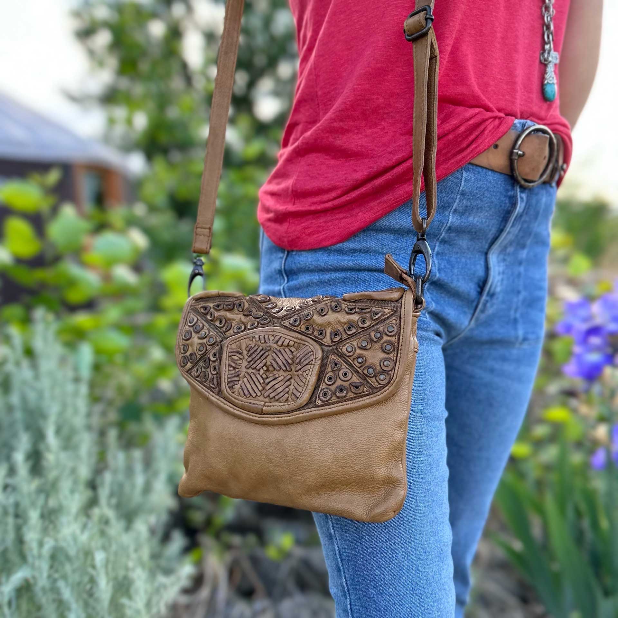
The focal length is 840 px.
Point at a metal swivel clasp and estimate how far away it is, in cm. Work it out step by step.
Pixel: (427, 256)
Edges: (417, 304), (423, 217)
Span in the image = sqrt((423 - 417)**2 + (304 - 217)**2) = 87 px
Real span ~ 7.8 cm
Depth = focal length * real span / span in the image = 840 * 7.8 / 87 = 75.3 cm
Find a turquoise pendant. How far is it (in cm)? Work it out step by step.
Pixel: (549, 75)
Edges: (549, 51), (549, 101)
Span in the image = 101 - 51 = 50 px
Real span ~ 5.3 cm
Depth = focal length * real span / span in the image = 840 * 5.3 / 50 = 89.0 cm
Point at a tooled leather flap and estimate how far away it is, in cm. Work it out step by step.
Pixel: (294, 351)
Edges: (178, 356), (408, 347)
Span in the image = sqrt((408 - 178)**2 + (356 - 347)**2) = 230 px
Real span ~ 21.2 cm
Depth = focal length * real span / span in the image = 840 * 21.2 / 230 = 77.4 cm
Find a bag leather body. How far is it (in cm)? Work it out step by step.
Pixel: (300, 399)
Edges: (179, 364), (405, 429)
Span in the image = sqrt((405 - 179)**2 + (429 - 364)**2) = 235 px
Real span ~ 21.4 cm
Depth = focal length * real span / span in the image = 840 * 21.4 / 235 = 76.5 cm
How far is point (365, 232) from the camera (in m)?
0.81
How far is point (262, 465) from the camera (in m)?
0.77
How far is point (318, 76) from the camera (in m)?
0.85
